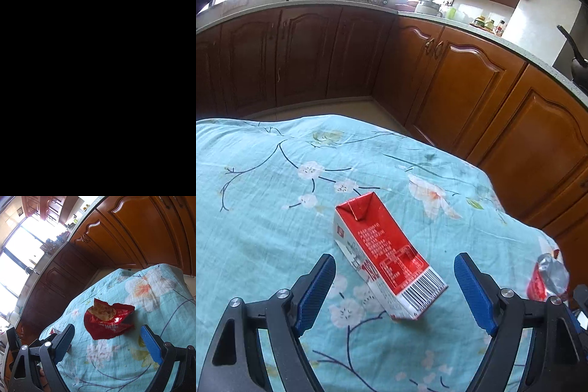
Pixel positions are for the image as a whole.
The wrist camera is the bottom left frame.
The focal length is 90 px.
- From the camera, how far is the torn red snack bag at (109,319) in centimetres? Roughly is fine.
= 12
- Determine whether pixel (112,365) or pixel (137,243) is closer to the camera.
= pixel (112,365)
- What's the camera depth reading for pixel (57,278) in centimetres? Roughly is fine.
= 118
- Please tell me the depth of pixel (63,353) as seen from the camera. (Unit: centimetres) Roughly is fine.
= 8
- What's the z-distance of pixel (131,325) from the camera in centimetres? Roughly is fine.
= 12
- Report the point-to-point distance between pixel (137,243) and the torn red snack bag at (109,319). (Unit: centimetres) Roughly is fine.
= 60
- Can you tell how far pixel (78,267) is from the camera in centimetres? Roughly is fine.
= 127
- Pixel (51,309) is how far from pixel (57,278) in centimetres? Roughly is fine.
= 45
